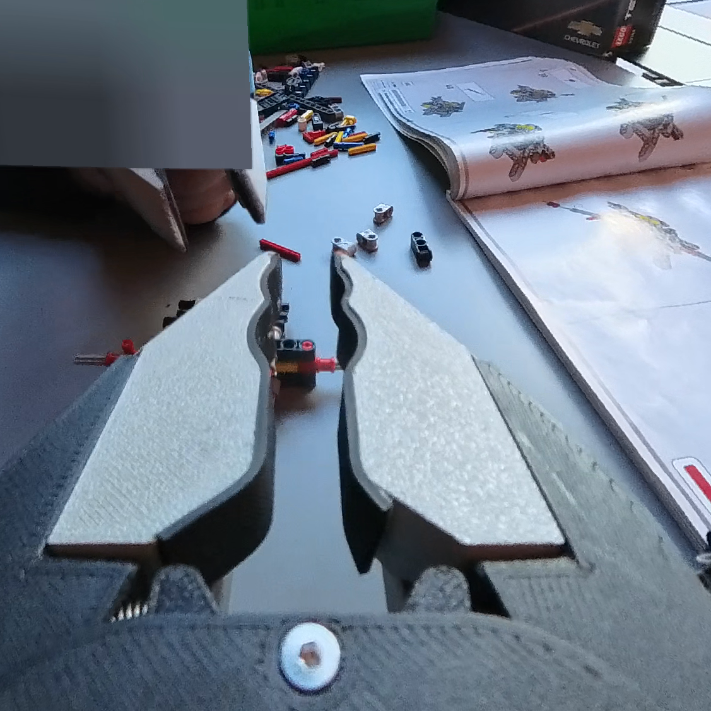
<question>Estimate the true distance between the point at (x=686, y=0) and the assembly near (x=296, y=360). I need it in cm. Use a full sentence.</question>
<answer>The Euclidean distance from the point at (x=686, y=0) to the assembly near (x=296, y=360) measures 388.9 centimetres.</answer>
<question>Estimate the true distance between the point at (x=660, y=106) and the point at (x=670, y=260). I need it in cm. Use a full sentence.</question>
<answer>The Euclidean distance from the point at (x=660, y=106) to the point at (x=670, y=260) measures 12.7 centimetres.</answer>
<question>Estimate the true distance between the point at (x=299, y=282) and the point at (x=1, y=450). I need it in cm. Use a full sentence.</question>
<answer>The Euclidean distance from the point at (x=299, y=282) to the point at (x=1, y=450) measures 16.6 centimetres.</answer>
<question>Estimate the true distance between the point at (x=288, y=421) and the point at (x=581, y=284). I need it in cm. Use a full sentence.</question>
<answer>The Euclidean distance from the point at (x=288, y=421) to the point at (x=581, y=284) measures 16.8 centimetres.</answer>
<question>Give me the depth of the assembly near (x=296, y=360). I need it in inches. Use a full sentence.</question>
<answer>In camera coordinates, the assembly near (x=296, y=360) has a depth of 8.8 inches.</answer>
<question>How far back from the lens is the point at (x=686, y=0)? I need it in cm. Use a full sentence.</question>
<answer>In camera coordinates, the point at (x=686, y=0) has a depth of 291.3 centimetres.</answer>
